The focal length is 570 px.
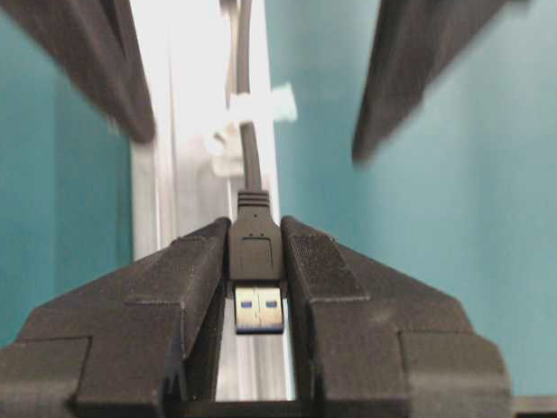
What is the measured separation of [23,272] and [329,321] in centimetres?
22.8

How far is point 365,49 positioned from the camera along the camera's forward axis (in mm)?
282

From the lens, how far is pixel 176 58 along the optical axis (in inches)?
10.67

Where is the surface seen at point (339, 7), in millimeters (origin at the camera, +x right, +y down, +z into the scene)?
(31, -101, 288)

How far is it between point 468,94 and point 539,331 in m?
0.114

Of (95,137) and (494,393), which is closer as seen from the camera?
(494,393)

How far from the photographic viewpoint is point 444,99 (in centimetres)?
27.6

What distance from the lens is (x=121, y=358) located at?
2.72 inches

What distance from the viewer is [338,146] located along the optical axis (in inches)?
10.72

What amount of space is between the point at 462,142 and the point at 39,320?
0.232m

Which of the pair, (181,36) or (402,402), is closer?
(402,402)

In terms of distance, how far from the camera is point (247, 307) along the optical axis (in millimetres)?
132

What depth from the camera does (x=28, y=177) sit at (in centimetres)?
27.6

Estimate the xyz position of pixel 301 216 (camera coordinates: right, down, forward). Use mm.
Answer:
(10, 3, 266)

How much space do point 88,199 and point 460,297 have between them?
0.177 meters

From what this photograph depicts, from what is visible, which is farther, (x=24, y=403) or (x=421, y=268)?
(x=421, y=268)

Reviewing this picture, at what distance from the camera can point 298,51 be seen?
0.283 m

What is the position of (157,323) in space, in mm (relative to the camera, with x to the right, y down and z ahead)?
(-16, 15, 76)

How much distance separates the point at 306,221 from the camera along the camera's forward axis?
0.870 ft

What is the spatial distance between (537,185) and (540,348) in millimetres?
74

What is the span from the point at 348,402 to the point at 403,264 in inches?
8.01
